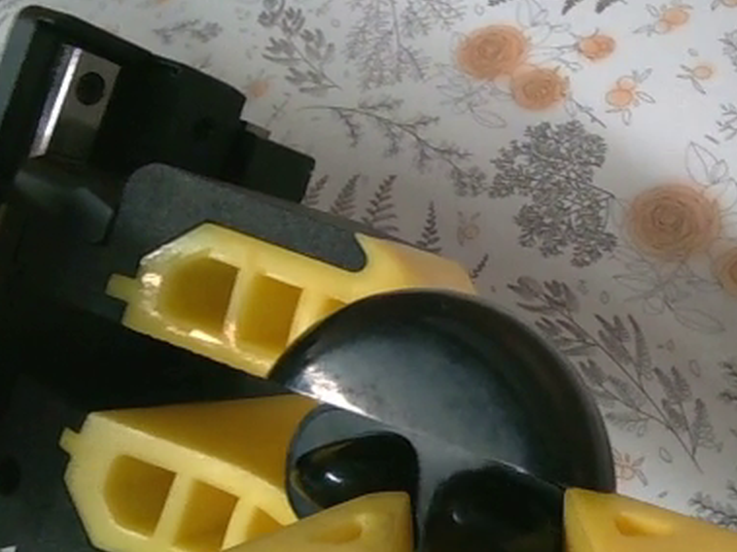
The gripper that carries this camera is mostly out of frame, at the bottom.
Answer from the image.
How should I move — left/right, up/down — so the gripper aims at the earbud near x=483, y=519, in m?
0.001 m left and 0.002 m up.
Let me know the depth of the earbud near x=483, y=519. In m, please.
0.091 m.
